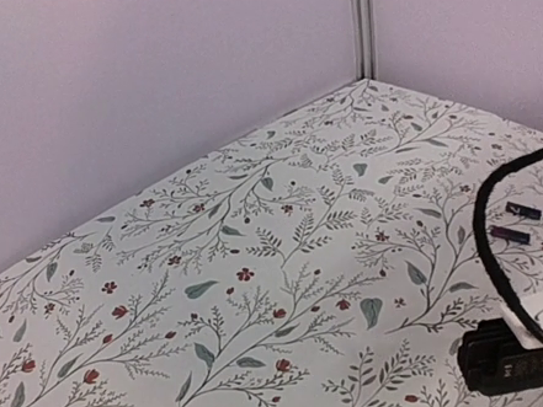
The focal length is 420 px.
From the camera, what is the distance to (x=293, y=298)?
36.6 centimetres

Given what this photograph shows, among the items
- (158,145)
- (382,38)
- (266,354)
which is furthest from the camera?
(382,38)

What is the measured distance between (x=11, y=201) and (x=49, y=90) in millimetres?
141

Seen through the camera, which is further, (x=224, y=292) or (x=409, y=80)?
(x=409, y=80)

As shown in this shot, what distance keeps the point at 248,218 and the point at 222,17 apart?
30.1 centimetres

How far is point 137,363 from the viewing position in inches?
12.75

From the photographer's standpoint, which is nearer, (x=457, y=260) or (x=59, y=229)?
(x=457, y=260)

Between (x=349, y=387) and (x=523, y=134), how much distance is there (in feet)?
1.602

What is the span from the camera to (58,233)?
498mm

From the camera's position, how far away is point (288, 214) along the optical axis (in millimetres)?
464

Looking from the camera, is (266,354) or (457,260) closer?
(266,354)

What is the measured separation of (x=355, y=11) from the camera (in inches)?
29.42

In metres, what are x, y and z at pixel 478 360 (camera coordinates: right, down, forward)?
(0.093, 0.068, 0.162)

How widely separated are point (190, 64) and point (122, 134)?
0.135 meters

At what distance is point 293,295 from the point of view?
1.206 ft

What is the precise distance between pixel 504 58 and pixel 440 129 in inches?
7.78

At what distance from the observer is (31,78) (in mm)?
409

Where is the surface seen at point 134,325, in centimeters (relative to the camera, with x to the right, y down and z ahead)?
(-12.5, 11.1, 35.9)

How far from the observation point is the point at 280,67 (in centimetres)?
67.0

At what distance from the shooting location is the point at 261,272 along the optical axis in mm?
398

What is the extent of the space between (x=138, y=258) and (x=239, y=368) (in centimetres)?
18.5

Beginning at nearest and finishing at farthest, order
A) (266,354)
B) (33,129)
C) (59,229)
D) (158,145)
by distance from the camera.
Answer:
(266,354)
(33,129)
(59,229)
(158,145)

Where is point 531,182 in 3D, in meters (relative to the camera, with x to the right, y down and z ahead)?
(0.325, -0.031, 0.458)
